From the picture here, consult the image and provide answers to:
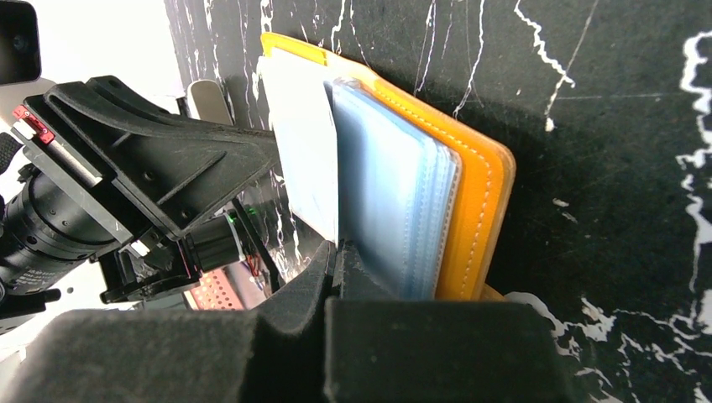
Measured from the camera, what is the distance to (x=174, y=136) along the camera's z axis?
0.201m

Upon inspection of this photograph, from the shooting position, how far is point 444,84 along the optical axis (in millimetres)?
100

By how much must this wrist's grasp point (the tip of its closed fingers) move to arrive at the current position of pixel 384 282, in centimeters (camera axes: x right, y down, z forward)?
(1.7, 0.7, -3.1)

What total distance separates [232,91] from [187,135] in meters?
0.118

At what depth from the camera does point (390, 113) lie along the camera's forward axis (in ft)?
0.329

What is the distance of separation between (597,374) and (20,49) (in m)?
0.295

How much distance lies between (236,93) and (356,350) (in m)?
0.298

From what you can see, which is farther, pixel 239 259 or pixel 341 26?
pixel 239 259

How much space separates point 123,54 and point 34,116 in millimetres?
434

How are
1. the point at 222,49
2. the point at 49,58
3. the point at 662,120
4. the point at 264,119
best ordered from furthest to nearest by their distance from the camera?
1. the point at 49,58
2. the point at 222,49
3. the point at 264,119
4. the point at 662,120

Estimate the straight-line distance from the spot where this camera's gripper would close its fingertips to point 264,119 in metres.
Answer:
0.139

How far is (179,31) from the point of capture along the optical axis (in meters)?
0.441

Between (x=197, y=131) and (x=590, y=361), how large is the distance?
0.205 metres

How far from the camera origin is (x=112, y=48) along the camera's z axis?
51.9 centimetres

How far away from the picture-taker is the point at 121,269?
0.371 metres

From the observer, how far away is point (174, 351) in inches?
1.21

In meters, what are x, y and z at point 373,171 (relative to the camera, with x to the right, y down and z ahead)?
(0.005, -0.010, 0.110)

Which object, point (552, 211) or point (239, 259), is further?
point (239, 259)

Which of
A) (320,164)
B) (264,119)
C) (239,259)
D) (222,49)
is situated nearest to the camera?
(320,164)

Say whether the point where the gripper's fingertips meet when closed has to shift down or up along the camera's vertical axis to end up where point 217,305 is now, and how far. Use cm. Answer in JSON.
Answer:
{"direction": "down", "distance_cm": 19.5}

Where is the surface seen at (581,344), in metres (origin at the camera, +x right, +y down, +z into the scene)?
(0.055, 0.034, 0.088)

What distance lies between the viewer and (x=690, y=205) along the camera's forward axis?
61mm

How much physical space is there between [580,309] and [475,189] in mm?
39

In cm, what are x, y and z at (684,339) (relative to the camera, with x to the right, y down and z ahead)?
(6.2, 2.5, 6.8)

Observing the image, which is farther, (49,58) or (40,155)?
(49,58)

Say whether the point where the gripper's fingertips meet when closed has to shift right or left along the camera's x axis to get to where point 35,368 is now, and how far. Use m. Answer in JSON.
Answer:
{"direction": "left", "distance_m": 0.019}

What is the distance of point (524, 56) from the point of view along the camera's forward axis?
7.8 centimetres
